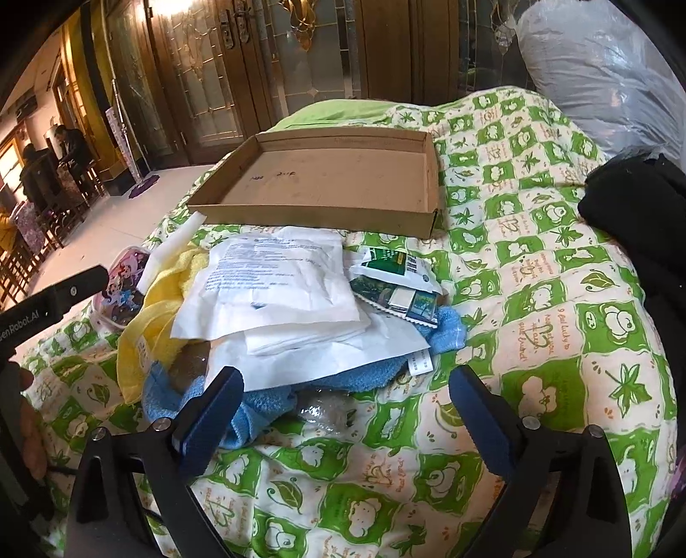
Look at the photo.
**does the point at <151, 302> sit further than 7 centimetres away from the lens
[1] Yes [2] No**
1

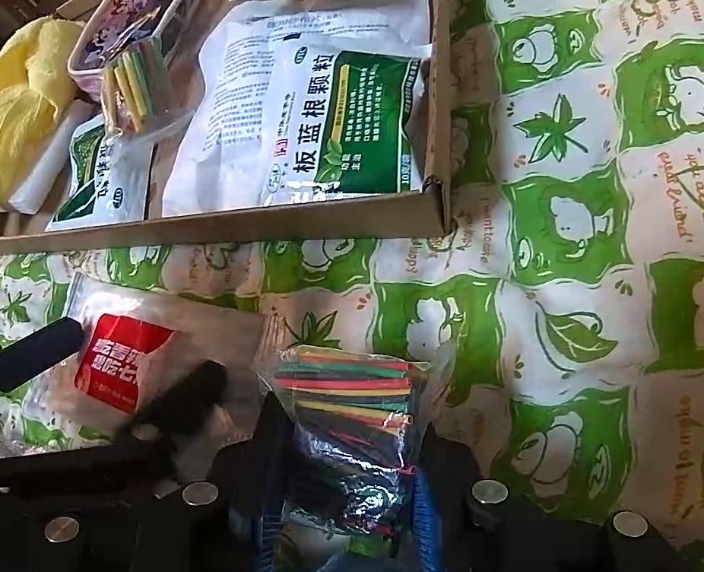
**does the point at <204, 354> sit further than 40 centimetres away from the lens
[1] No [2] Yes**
1

